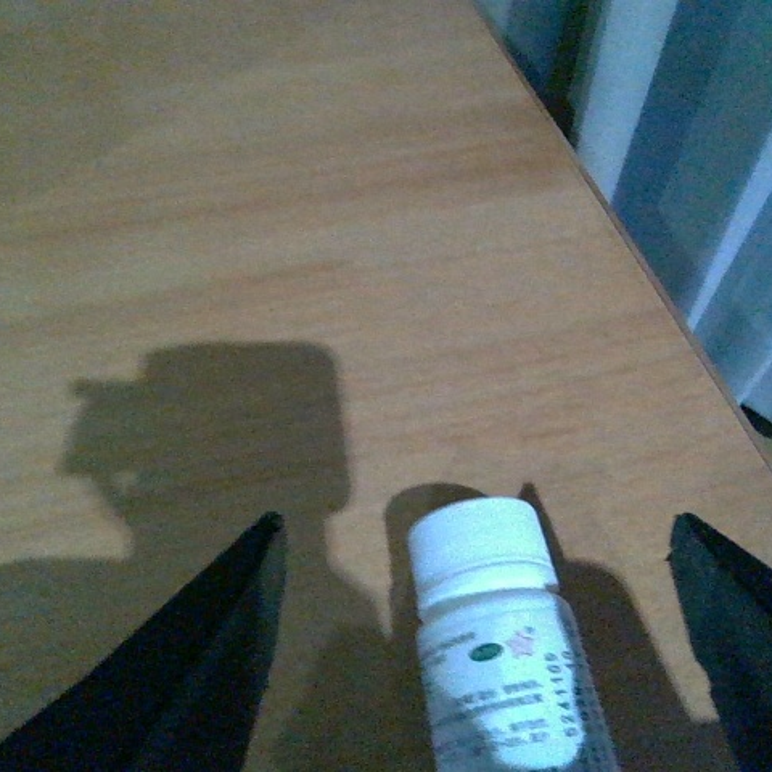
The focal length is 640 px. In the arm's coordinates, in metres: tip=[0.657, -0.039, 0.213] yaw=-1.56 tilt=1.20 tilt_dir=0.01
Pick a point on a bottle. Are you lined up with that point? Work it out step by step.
Bottle: at (494, 645)
Spot straight below the gripper: (463, 593)
Gap right in the picture ≈ 0.005 m
Gap up in the picture ≈ -0.009 m
Picture right, in the arm's axes = (cos(yaw), sin(yaw)) = (cos(-1.56), sin(-1.56)) = (0.011, -1.000)
Picture up, in the arm's axes = (-sin(yaw), cos(yaw)) = (1.000, 0.011)
Move = gap right * picture right + gap up * picture up = 0.005 * (0.011, -1.000) + (-0.009) * (1.000, 0.011) = (-0.009, -0.005) m
Target = tip + move = (0.657, -0.039) + (-0.009, -0.005) = (0.648, -0.044) m
Distance to move = sqrt((-0.009)^2 + (-0.005)^2) = 0.010 m
Lined up (within 0.02 m)? 0.010 < 0.02, so yes
